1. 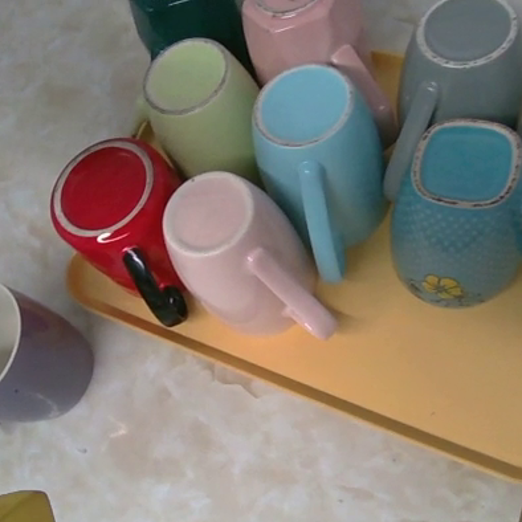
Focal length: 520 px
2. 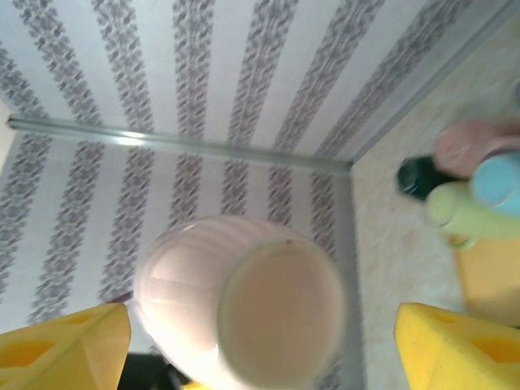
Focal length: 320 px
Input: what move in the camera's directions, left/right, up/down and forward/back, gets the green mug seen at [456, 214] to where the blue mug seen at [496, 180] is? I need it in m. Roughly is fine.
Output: 0.01m to the right, 0.04m up, 0.05m back
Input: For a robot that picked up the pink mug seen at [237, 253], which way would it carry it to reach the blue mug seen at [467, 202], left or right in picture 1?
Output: right
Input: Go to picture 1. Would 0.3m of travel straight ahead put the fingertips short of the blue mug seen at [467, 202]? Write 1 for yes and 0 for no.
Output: 0
